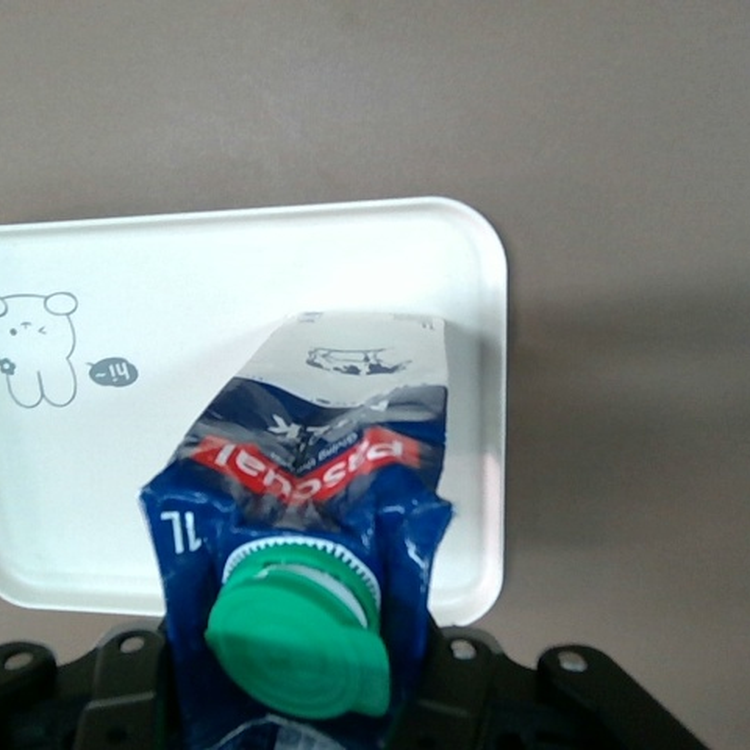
breadth of the green cap near (294, 617): 3.0 centimeters
the green cap near (294, 617) depth estimate: 9.9 centimeters
